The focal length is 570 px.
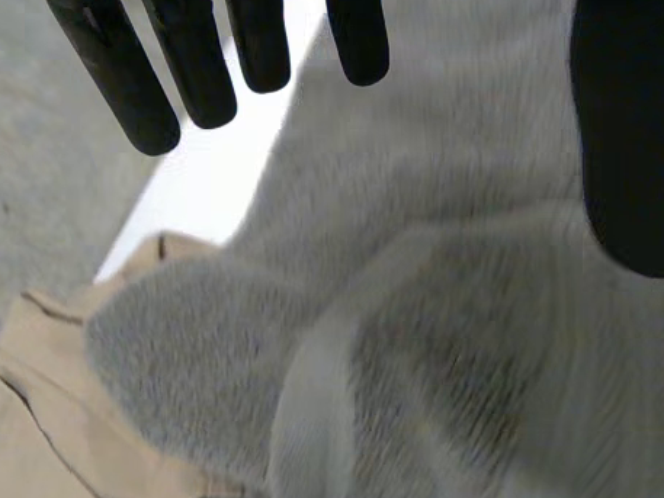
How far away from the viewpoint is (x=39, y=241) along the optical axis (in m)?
0.545

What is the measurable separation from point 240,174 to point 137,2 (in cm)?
27.0

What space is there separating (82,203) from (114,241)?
0.158ft

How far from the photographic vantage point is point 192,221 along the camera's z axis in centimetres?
43.8

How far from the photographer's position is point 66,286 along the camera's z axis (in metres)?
0.564

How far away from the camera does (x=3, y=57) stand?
0.506 m

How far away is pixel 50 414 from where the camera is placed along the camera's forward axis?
0.963 feet

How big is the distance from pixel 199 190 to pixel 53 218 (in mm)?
184

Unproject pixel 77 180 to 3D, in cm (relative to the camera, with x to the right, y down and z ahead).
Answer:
(-24.6, -6.6, 55.6)

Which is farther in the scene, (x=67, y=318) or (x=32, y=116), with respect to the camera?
(x=32, y=116)

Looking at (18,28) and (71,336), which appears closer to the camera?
(71,336)

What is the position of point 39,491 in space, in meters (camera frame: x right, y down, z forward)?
(-0.140, 0.117, 0.282)

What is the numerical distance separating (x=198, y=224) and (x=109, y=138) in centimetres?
20.6

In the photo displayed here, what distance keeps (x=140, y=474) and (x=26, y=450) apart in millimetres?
64

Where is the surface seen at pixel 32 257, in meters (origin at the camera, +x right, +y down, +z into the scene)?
(-0.281, 0.008, 0.543)

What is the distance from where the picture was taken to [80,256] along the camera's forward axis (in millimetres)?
567

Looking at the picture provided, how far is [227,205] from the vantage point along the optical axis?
0.399 m

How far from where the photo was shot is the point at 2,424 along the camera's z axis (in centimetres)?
29.9

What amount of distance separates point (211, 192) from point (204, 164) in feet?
0.180

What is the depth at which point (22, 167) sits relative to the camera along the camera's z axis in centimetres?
52.7
